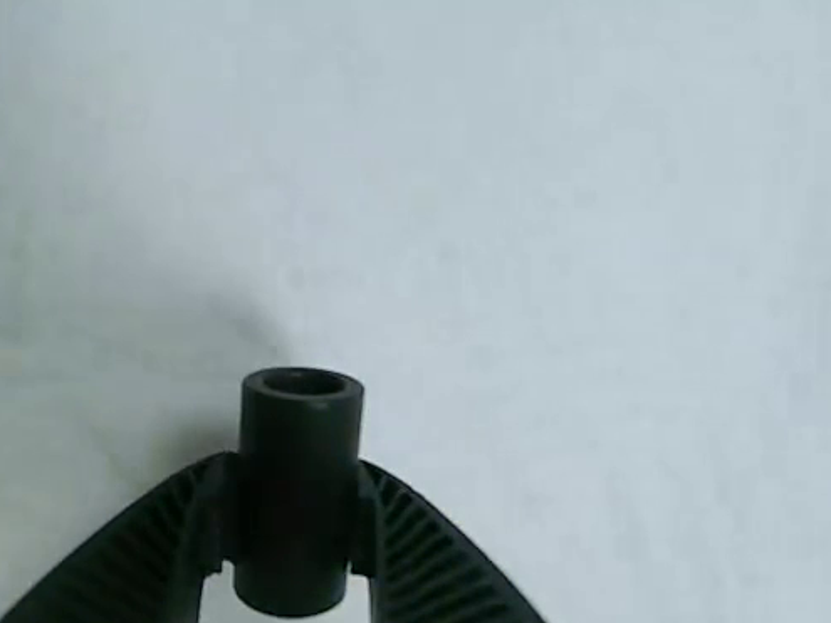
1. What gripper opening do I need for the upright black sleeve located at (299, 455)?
21 millimeters
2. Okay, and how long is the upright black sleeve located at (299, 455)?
42 millimeters
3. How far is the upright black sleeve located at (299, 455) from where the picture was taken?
119 millimeters
